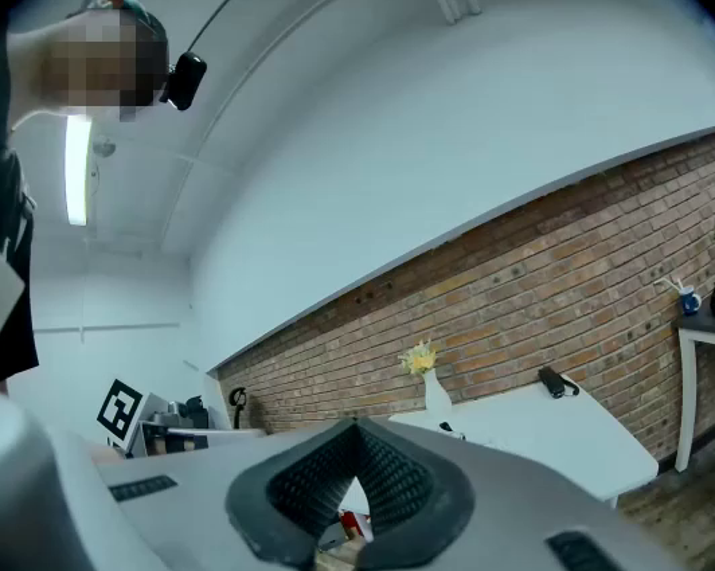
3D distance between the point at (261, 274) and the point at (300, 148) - 90 centimeters.
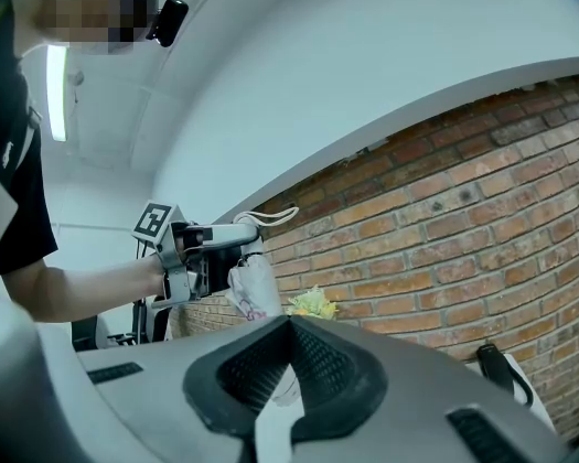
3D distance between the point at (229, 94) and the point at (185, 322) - 191 centimeters.
